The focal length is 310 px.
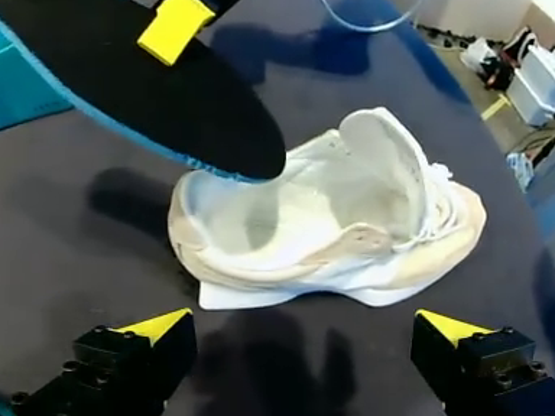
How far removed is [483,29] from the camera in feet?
6.182

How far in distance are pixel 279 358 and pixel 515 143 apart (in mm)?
2052

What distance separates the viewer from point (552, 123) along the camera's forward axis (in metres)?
1.677

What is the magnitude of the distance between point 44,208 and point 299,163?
12.19 inches

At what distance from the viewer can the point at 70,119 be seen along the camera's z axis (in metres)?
0.361

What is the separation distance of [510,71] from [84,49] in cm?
256.3

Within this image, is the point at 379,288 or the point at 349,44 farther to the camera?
the point at 349,44

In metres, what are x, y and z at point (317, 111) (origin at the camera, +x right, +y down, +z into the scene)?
(0.050, -0.125, 0.381)

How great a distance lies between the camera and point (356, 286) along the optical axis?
8.93 inches

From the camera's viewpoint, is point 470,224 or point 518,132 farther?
point 518,132

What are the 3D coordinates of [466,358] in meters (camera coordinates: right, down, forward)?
(0.051, 0.043, 0.065)

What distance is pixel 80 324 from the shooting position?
23.5cm

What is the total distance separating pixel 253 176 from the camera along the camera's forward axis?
0.457 ft

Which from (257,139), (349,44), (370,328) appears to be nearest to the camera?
(257,139)

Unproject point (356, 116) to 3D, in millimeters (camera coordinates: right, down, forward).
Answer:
(44, -52, 165)

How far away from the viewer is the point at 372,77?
431mm

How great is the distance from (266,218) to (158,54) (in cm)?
15.8

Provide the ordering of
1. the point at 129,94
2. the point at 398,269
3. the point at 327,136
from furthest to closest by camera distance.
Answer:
the point at 398,269
the point at 327,136
the point at 129,94

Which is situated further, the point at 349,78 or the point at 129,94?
the point at 349,78

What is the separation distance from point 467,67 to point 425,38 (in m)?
0.412

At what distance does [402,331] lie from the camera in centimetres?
25.0

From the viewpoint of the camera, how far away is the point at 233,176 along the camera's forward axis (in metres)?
0.131

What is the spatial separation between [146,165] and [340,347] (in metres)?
0.278
